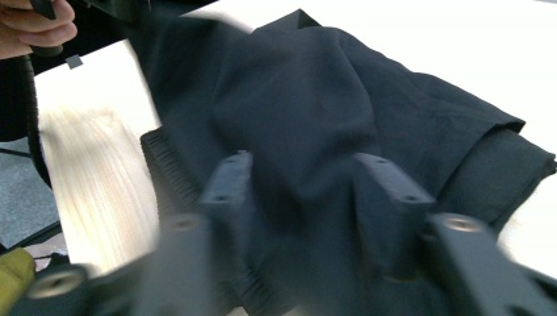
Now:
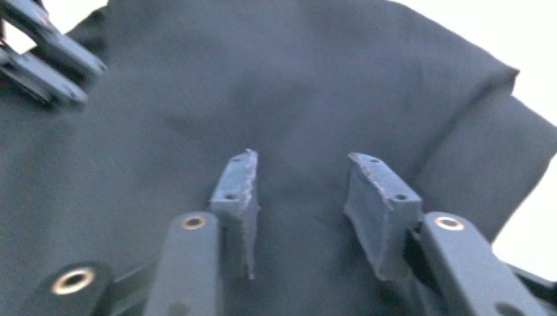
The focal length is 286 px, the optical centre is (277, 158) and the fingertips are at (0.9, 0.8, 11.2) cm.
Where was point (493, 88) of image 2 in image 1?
[500, 129]
